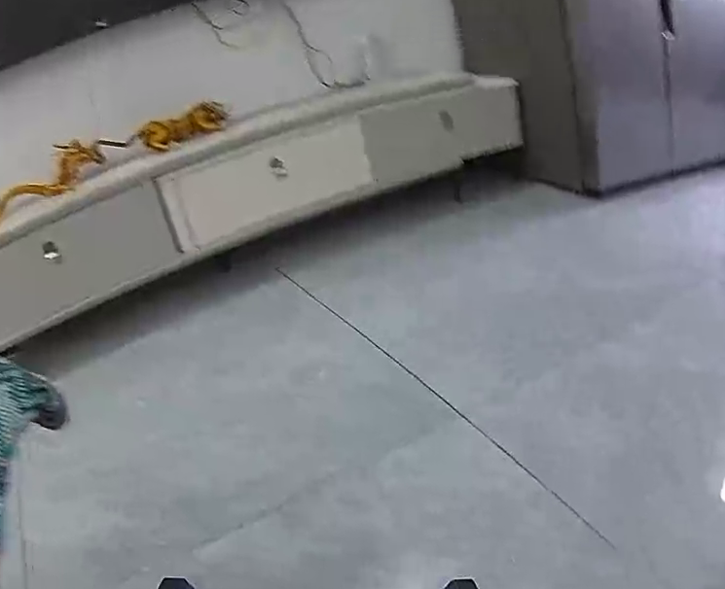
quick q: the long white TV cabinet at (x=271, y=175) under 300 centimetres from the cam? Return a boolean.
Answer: True
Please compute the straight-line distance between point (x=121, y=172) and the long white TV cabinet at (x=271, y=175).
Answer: 41 centimetres.
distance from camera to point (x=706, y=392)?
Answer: 98 centimetres.
